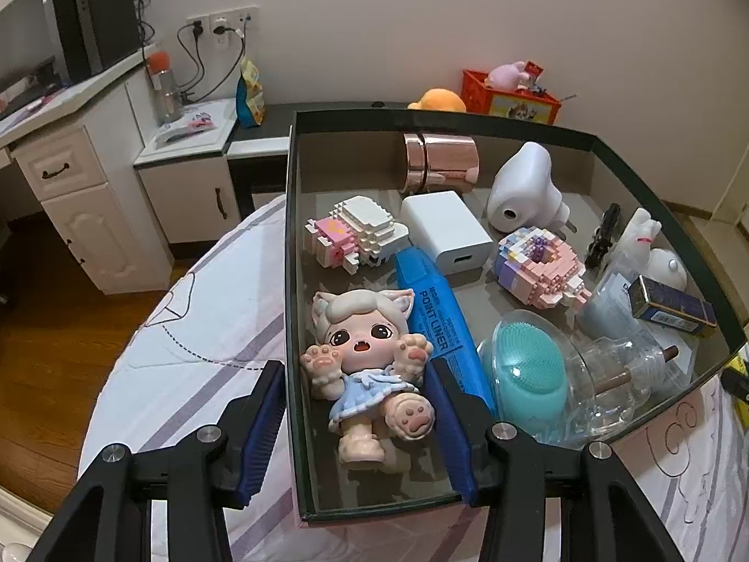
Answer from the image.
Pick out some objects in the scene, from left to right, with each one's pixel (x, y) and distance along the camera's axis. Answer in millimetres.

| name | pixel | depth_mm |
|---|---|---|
| white power adapter | [221, 41] | 861 |
| dark green box | [335, 155] | 231 |
| pink white block toy | [357, 230] | 178 |
| cat girl figurine | [365, 361] | 121 |
| white power adapter | [440, 224] | 188 |
| rose gold metallic cylinder | [452, 163] | 211 |
| white plug-in device | [523, 192] | 185 |
| teal silicone face brush | [531, 386] | 122 |
| pink white block toy | [534, 264] | 167 |
| clear plastic bottle | [607, 412] | 116 |

